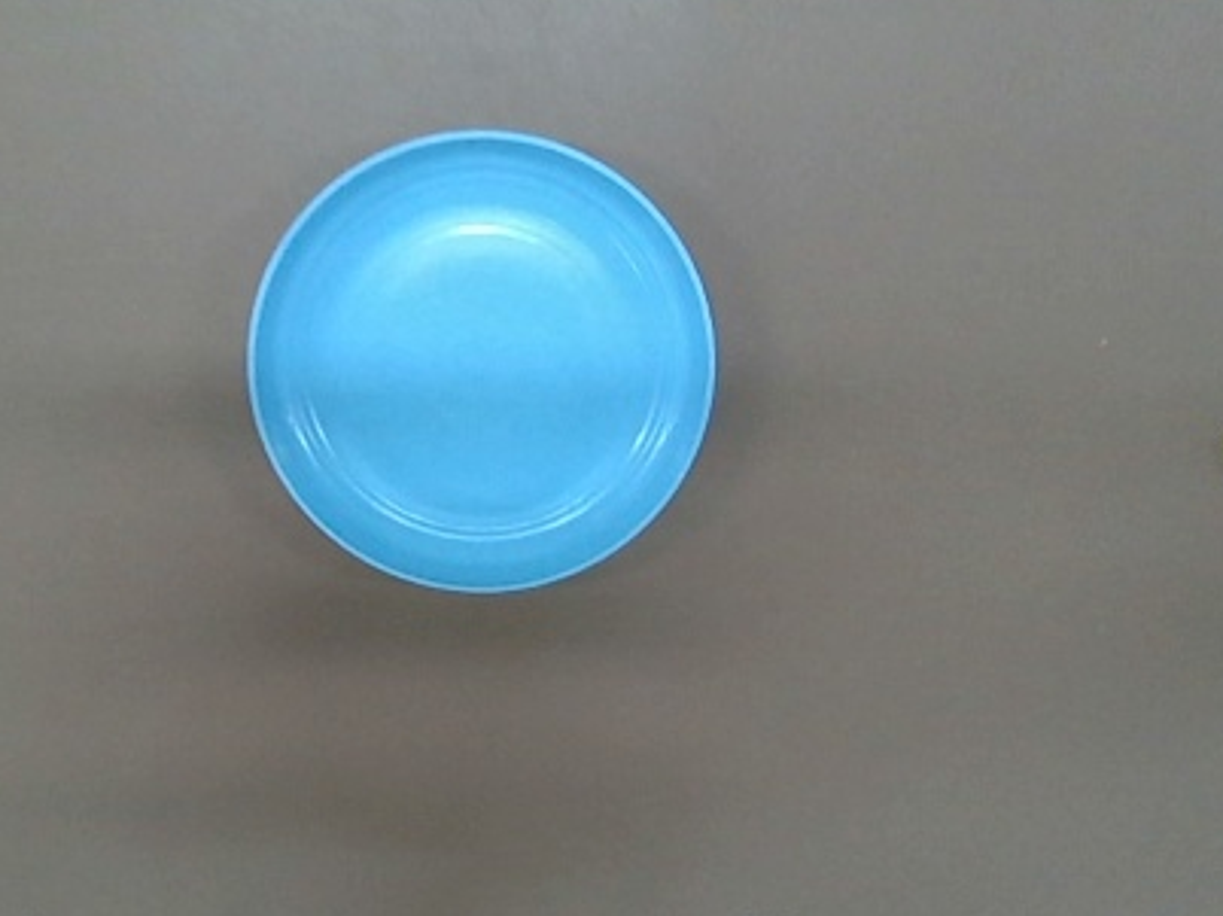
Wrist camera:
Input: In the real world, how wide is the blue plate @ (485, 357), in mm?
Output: 198
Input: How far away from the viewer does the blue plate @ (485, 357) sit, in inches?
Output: 20.2
